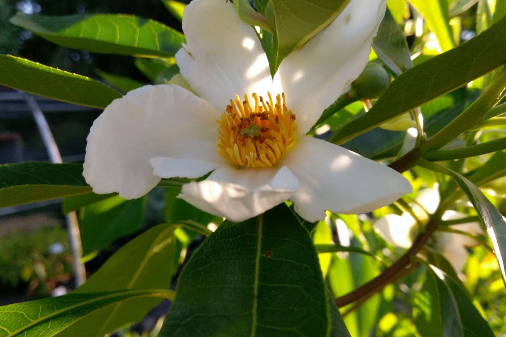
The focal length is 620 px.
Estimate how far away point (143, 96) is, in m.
0.152
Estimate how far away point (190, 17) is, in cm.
16.6
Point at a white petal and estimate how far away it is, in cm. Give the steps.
Pixel: (148, 138)
Endpoints: (83, 172), (210, 106)
Span in pixels = √((210 − 83)² + (172 − 106)²) = 143 px
Physical span ≈ 3.5 cm
Depth = focal length × physical span / span in pixels = 620 × 3.5 / 143 = 15.2 cm
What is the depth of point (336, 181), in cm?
14.6
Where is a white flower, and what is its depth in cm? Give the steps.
Pixel: (444, 238)
Endpoints: (379, 218), (475, 242)
Span in pixels = √((475 − 379)² + (242 − 218)²) = 99 px
Physical span ≈ 4.0 cm
Depth = focal length × physical span / span in pixels = 620 × 4.0 / 99 = 25.1 cm
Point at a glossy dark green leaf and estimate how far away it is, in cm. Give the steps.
Pixel: (105, 33)
Endpoints: (11, 21), (183, 42)
Span in pixels = √((183 − 11)² + (42 − 21)²) = 173 px
Physical span ≈ 5.9 cm
Depth = focal length × physical span / span in pixels = 620 × 5.9 / 173 = 21.1 cm
